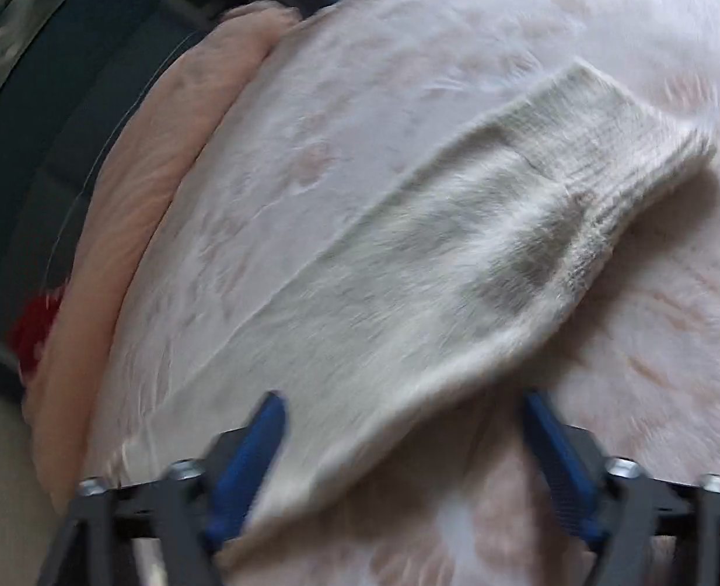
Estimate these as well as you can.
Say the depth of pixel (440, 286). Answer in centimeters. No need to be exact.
13cm.
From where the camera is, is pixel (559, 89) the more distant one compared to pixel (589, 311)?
Yes.
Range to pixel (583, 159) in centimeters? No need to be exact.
11cm.
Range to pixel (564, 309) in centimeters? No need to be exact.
9cm.
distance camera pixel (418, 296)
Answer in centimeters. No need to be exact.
14cm.
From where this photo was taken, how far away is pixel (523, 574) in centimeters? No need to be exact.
7cm.
